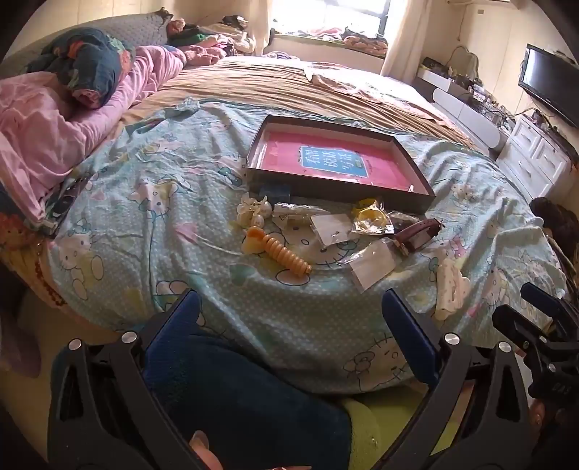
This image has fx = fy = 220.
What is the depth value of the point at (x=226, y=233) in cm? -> 26.0cm.
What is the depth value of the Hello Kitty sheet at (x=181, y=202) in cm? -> 28.4cm.
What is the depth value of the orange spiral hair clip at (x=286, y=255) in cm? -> 23.6cm.
